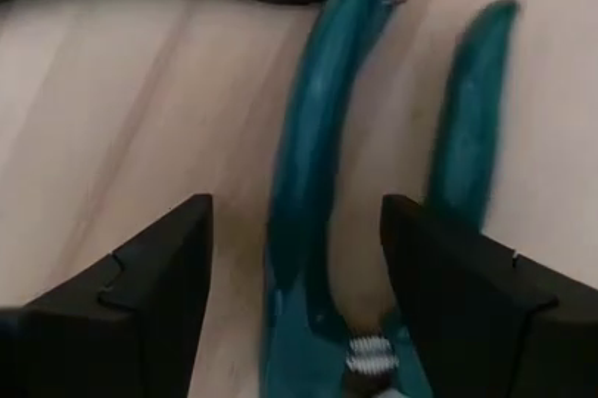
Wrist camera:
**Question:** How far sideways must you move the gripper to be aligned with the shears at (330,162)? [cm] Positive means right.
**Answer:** 0.5

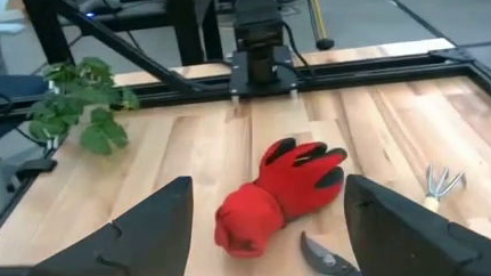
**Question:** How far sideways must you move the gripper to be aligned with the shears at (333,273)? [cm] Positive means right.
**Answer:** 8.2

